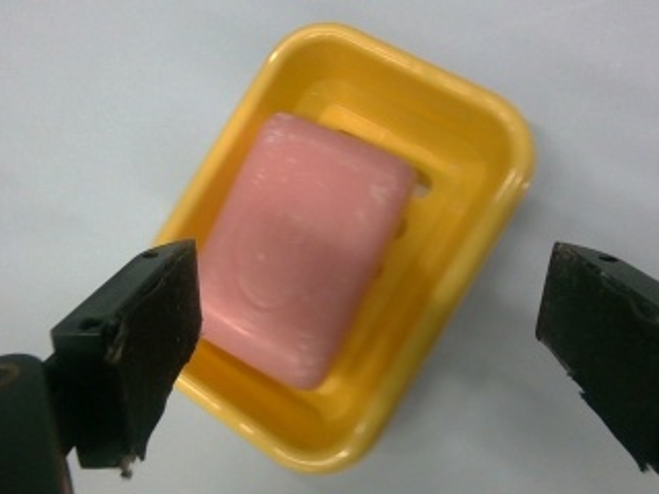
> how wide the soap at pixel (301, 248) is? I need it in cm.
5.0 cm
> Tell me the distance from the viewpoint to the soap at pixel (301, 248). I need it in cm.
13.3 cm
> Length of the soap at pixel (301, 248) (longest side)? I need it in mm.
77 mm
